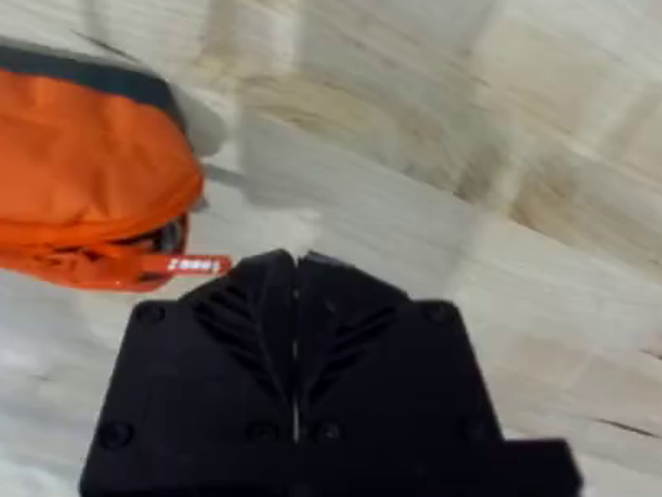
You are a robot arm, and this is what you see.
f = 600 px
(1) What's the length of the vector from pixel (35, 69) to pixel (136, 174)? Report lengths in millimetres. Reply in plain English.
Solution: They're about 86 mm apart.
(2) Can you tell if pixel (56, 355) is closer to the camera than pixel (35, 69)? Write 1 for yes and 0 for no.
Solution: 0
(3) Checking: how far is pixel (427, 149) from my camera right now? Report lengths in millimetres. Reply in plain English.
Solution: I'd say 300 mm.
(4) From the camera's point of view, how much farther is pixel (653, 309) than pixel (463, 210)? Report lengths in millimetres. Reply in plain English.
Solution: Depth difference is 51 mm.
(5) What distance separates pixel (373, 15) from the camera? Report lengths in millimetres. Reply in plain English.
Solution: The depth is 262 mm.
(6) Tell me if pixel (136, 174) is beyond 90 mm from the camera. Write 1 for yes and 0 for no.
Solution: 1
